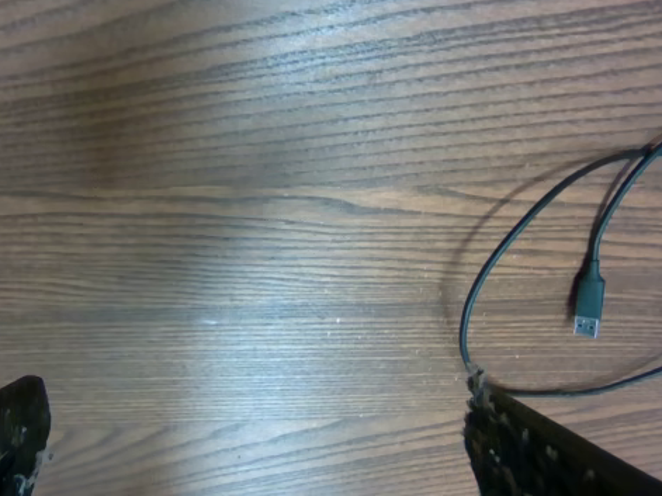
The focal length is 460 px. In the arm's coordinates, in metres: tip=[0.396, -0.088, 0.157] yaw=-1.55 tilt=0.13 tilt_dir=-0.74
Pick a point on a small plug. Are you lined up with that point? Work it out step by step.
Small plug: at (589, 297)
Going straight down, the gripper lands at: (237, 197)
Error right in the picture ≈ 0.216 m
Error up in the picture ≈ -0.062 m
Picture right, in the arm's axes = (cos(yaw), sin(yaw)) = (cos(-1.55), sin(-1.55)) = (0.021, -1.000)
Picture up, in the arm's axes = (-sin(yaw), cos(yaw)) = (1.000, 0.021)
Move = error right × picture right + error up × picture up = 0.216 × (0.021, -1.000) + (-0.062) × (1.000, 0.021) = (-0.057, -0.217) m
Goal = tip + move = (0.396, -0.088) + (-0.057, -0.217) = (0.339, -0.305) m
Length of the move = √((-0.057)² + (-0.217)²) = 0.224 m
Lined up (within 0.02 m)? 0.224 ≥ 0.02, so no
